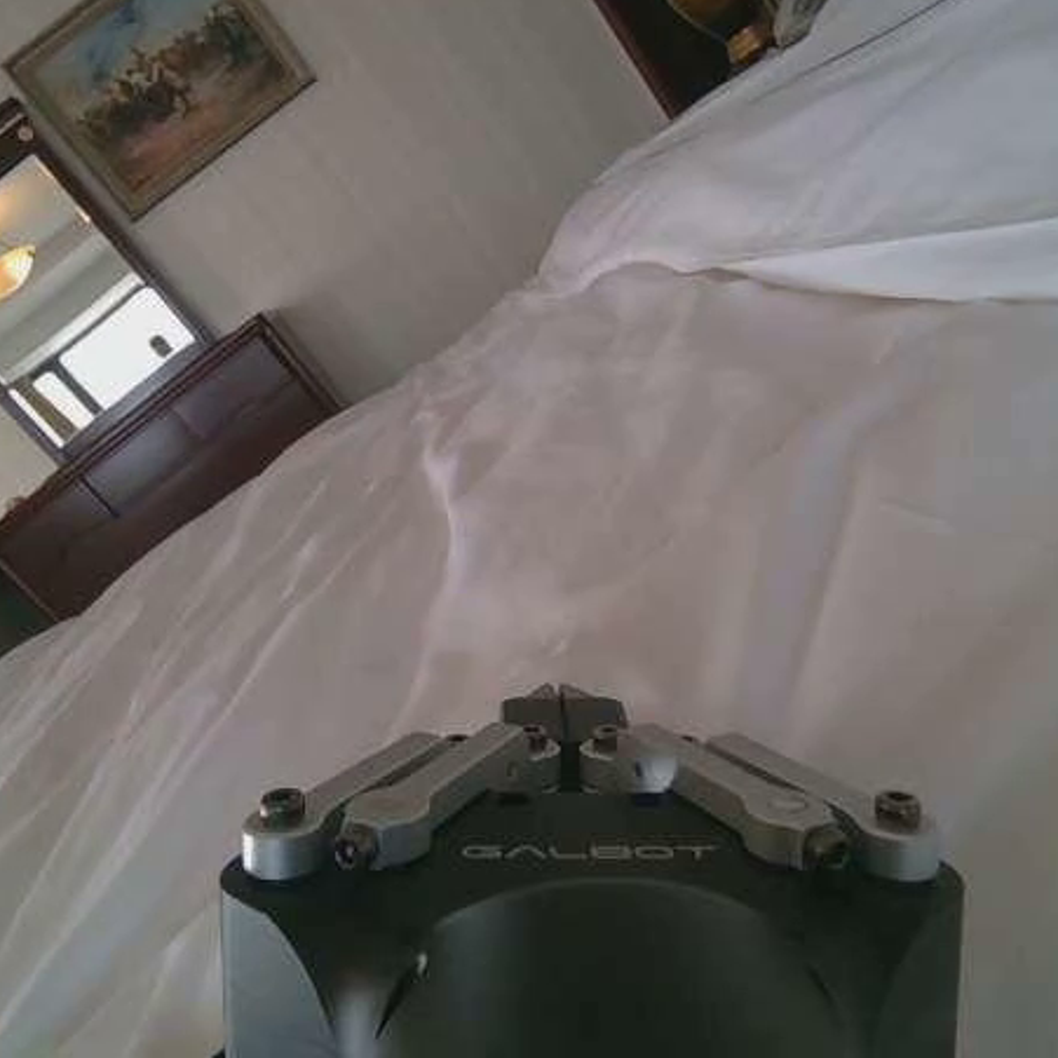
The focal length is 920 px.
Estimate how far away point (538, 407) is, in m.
0.60
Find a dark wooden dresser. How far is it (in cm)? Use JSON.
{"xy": [245, 399], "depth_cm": 279.0}
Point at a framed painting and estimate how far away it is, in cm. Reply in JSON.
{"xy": [172, 62], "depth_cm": 294.8}
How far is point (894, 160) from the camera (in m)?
0.41
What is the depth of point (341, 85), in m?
3.05
